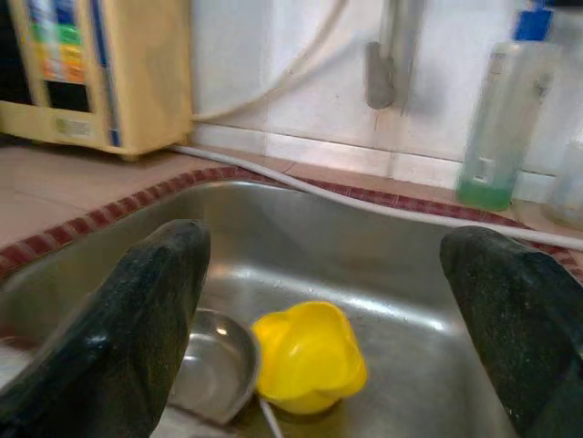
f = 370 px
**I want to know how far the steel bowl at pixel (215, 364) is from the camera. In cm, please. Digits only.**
38.7

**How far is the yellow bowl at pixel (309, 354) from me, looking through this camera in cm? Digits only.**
37.2

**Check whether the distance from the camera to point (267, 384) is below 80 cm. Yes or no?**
Yes

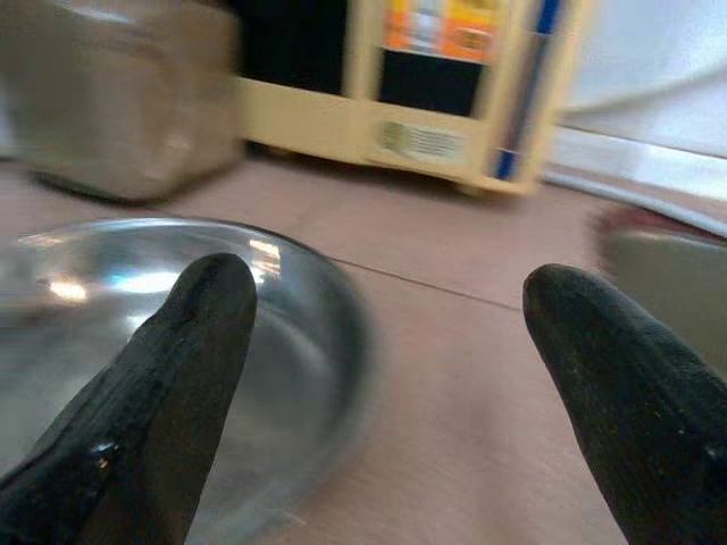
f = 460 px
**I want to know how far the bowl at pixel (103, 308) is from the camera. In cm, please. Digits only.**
19.8

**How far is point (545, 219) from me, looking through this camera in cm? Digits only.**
34.1

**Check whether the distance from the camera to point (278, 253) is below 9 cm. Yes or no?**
No

